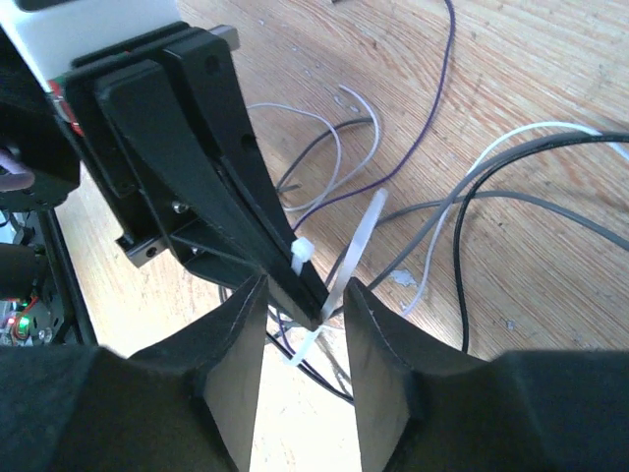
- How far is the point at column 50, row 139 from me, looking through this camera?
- 22.3 centimeters
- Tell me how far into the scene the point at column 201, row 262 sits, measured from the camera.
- 19.3 centimeters
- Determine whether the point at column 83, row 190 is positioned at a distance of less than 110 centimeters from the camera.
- yes
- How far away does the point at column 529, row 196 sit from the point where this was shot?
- 15.6 centimeters
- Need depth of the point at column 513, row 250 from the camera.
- 17.0 centimeters
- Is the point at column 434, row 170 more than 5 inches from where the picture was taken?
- yes
